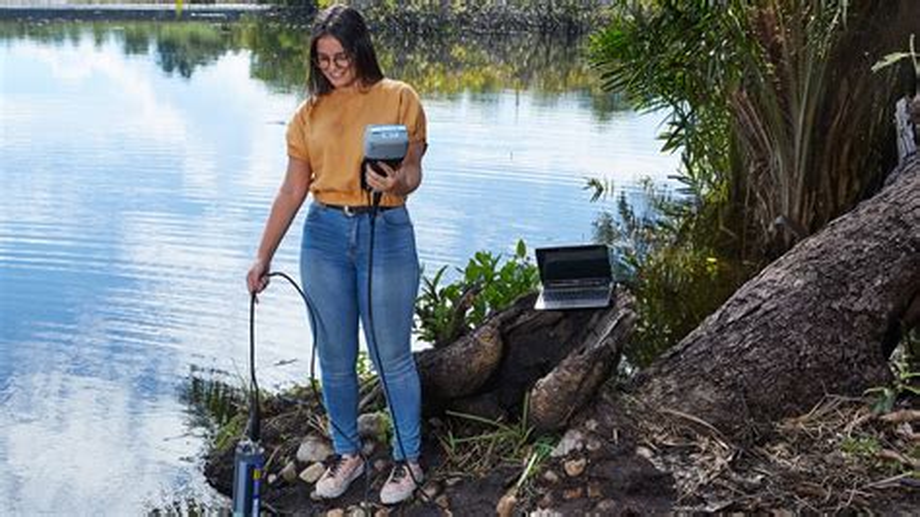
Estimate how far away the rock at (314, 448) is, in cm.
343.6
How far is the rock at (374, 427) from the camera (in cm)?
339.6
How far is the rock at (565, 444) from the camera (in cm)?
304.3
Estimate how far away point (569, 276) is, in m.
3.311
